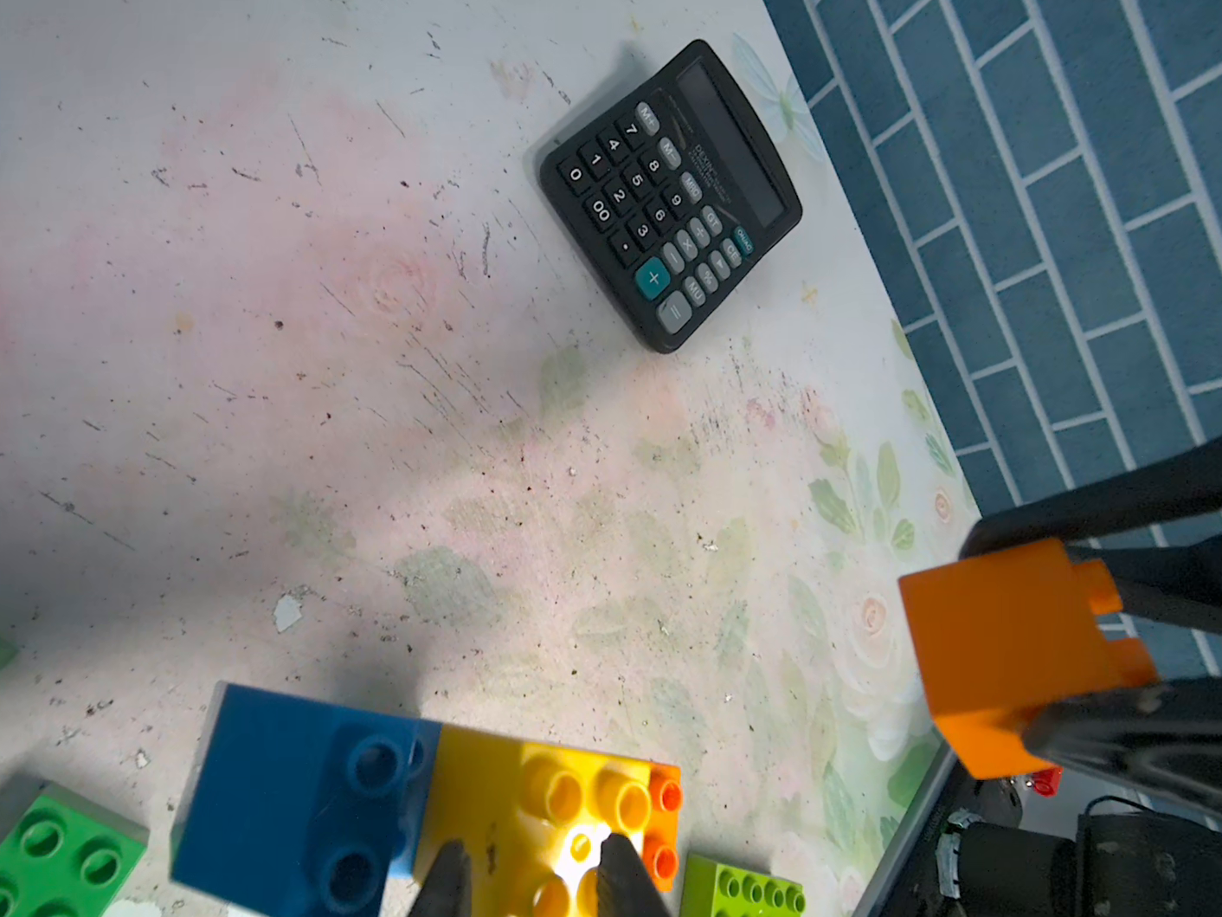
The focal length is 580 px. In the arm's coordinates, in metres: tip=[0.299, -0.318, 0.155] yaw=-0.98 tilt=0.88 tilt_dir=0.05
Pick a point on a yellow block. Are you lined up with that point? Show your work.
Yellow block: pixel (529, 799)
Going straight down, the gripper lands at: (530, 842)
Gap right in the picture ≈ -0.001 m
Gap up in the picture ≈ 0.006 m
Picture right, in the arm's axes = (cos(yaw), sin(yaw)) = (cos(-0.98), sin(-0.98)) = (0.557, -0.830)
Picture up, in the arm's axes = (-sin(yaw), cos(yaw)) = (0.830, 0.557)
Move = gap right × picture right + gap up × picture up = -0.001 × (0.557, -0.830) + 0.006 × (0.830, 0.557) = (0.004, 0.004) m
New position = tip + move = (0.299, -0.318) + (0.004, 0.004) = (0.303, -0.314) m
Distance to move = √(0.004² + 0.004²) = 0.006 m
Lined up (within 0.02 m)? 0.006 < 0.02, so yes
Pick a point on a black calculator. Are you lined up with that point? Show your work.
Black calculator: pixel (667, 186)
Going straight down, the gripper lands at: (530, 842)
Gap right in the picture ≈ 0.156 m
Gap up in the picture ≈ 0.278 m
Picture right, in the arm's axes = (cos(yaw), sin(yaw)) = (cos(-0.98), sin(-0.98)) = (0.557, -0.830)
Picture up, in the arm's axes = (-sin(yaw), cos(yaw)) = (0.830, 0.557)
Move = gap right × picture right + gap up × picture up = 0.156 × (0.557, -0.830) + 0.278 × (0.830, 0.557) = (0.318, 0.025) m
New position = tip + move = (0.299, -0.318) + (0.318, 0.025) = (0.617, -0.293) m
Distance to move = √(0.318² + 0.025²) = 0.319 m
Lined up (within 0.02 m)? 0.319 ≥ 0.02, so no
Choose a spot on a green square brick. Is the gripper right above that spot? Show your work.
Green square brick: pixel (742, 912)
Going straight down, the gripper lands at: (530, 842)
Gap right in the picture ≈ 0.188 m
Gap up in the picture ≈ -0.075 m
Picture right, in the arm's axes = (cos(yaw), sin(yaw)) = (cos(-0.98), sin(-0.98)) = (0.557, -0.830)
Picture up, in the arm's axes = (-sin(yaw), cos(yaw)) = (0.830, 0.557)
Move = gap right × picture right + gap up × picture up = 0.188 × (0.557, -0.830) + (-0.075) × (0.830, 0.557) = (0.042, -0.198) m
New position = tip + move = (0.299, -0.318) + (0.042, -0.198) = (0.341, -0.516) m
Distance to move = √(0.042² + (-0.198)²) = 0.202 m
Lined up (within 0.02 m)? 0.202 ≥ 0.02, so no
